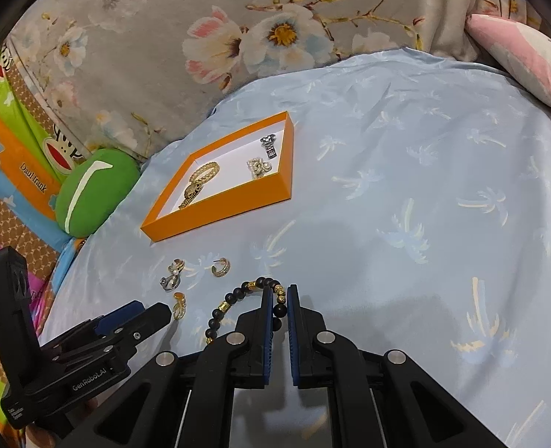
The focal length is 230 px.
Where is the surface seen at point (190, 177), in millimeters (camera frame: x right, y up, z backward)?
(-149, 83, -379)

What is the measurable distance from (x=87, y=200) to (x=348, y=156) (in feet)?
2.449

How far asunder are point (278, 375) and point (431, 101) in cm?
40.8

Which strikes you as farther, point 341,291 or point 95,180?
point 95,180

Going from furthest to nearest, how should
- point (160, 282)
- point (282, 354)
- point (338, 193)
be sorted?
point (160, 282), point (338, 193), point (282, 354)

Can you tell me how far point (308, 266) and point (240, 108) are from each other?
466mm

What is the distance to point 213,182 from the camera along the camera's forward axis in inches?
13.35

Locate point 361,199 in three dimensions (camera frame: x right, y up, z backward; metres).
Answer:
(0.071, 0.021, -0.181)

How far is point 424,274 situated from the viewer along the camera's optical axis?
114mm

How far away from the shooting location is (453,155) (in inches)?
6.54

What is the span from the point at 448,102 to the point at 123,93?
2.550 ft

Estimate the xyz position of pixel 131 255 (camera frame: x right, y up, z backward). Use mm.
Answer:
(-227, -46, -305)

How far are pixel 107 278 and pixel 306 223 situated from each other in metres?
0.336

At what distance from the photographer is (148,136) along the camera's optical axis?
0.616 m

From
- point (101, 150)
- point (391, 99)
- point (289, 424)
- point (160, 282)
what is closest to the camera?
point (289, 424)

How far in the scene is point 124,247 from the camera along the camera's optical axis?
34.1 centimetres

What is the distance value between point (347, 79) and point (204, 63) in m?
0.357

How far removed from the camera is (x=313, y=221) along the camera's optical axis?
18.7cm

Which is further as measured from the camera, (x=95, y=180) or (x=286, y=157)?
(x=95, y=180)

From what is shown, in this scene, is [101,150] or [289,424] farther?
[101,150]

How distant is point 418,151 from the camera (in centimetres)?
19.3

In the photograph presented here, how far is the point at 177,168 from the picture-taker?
1.581 ft

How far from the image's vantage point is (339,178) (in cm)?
21.4
